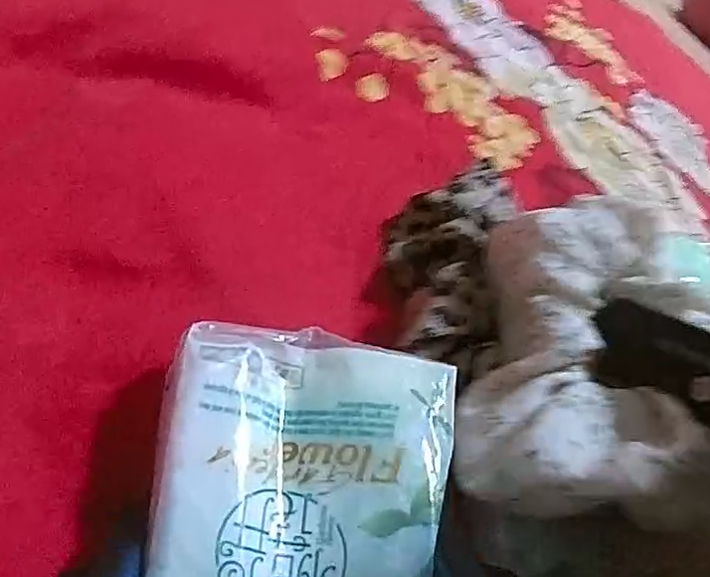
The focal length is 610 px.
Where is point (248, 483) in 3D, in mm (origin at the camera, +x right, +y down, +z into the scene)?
(-18, 33, 98)

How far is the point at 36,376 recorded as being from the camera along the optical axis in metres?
0.114

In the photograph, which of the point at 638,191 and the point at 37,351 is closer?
the point at 37,351

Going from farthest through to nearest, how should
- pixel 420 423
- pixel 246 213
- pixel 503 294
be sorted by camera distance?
pixel 246 213, pixel 503 294, pixel 420 423

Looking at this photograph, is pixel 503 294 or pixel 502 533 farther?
pixel 503 294

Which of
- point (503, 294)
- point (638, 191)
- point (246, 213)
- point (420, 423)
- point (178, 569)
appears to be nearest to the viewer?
point (178, 569)

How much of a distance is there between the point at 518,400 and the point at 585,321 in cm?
2.7

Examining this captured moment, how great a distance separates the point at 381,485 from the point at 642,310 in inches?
2.80

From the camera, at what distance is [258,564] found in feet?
0.302

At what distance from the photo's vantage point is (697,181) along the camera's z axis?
0.416 meters

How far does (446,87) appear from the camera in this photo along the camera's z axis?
28.1cm

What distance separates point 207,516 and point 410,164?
0.535 ft

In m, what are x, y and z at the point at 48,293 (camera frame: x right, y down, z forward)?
(-0.070, 0.000, 0.127)

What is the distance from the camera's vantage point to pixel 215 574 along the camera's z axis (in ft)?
0.293

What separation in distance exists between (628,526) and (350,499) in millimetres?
76

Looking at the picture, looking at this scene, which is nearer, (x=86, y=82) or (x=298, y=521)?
(x=298, y=521)

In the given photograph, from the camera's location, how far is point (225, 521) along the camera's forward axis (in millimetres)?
94

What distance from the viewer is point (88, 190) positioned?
0.151 metres

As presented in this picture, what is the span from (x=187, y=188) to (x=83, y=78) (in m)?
0.063

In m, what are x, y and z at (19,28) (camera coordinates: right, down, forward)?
(-0.116, -0.098, 0.181)

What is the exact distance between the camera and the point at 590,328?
0.427 feet

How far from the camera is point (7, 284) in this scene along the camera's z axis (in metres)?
0.123

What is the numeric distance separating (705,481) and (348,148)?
158 mm
